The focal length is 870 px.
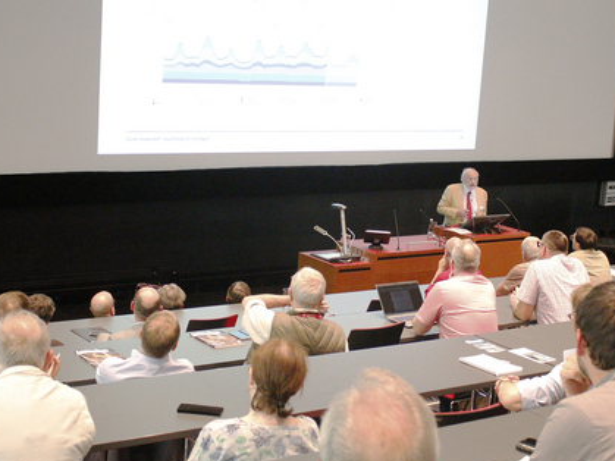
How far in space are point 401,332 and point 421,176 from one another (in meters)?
4.67

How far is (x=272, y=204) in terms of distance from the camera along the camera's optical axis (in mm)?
8811

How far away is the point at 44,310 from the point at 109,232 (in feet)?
12.3

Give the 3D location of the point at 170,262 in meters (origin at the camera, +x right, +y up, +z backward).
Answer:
(-1.31, -0.30, -8.37)

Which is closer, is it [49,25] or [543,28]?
[49,25]

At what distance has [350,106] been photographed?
28.5ft

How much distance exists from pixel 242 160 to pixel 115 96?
54.8 inches

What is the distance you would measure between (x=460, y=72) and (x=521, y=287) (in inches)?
173

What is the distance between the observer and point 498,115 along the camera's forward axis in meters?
9.69

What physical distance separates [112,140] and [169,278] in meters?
1.50

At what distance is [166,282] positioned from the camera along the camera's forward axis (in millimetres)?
8247

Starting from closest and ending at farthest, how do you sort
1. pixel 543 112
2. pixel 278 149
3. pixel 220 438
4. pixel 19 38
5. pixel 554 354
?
1. pixel 220 438
2. pixel 554 354
3. pixel 19 38
4. pixel 278 149
5. pixel 543 112

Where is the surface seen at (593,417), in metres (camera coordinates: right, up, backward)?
(0.63, -0.41, -1.93)

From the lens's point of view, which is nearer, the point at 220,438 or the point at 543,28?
the point at 220,438

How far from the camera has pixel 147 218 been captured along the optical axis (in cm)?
816

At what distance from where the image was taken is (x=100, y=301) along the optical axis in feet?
17.8

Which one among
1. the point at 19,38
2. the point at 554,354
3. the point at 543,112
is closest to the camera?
the point at 554,354

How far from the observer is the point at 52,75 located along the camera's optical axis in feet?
23.5

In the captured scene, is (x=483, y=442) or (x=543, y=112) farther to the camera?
(x=543, y=112)

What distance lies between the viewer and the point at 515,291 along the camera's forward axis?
570 cm

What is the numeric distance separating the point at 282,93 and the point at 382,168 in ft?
4.63

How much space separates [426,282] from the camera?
818cm

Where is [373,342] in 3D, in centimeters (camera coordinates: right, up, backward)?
(35, -59, -461)
